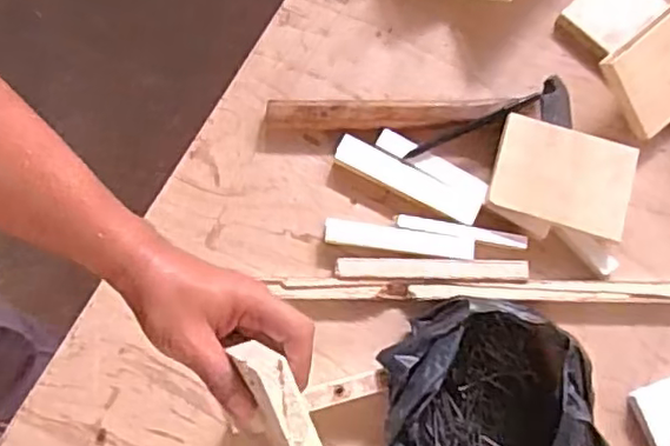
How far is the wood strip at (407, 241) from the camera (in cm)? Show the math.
Edge pixels: (324, 231), (475, 249)
Real size ≈ 14.8 cm
Size in the image = √((475 − 324)² + (249 − 231)²) = 152 px
Focal length ≈ 680 px
Depth = focal length × real size / size in the image = 680 × 14.8 / 152 = 66.2 cm
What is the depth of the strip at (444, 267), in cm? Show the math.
Edge pixels: (335, 267), (529, 271)
Real size ≈ 18.6 cm
Size in the image = √((529 − 335)² + (271 − 267)²) = 194 px
Depth = focal length × real size / size in the image = 680 × 18.6 / 194 = 65.2 cm
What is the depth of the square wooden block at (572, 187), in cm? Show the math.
Edge pixels: (493, 163), (631, 195)
Real size ≈ 13.6 cm
Size in the image = √((631 − 493)² + (195 − 163)²) = 142 px
Depth = focal length × real size / size in the image = 680 × 13.6 / 142 = 65.1 cm
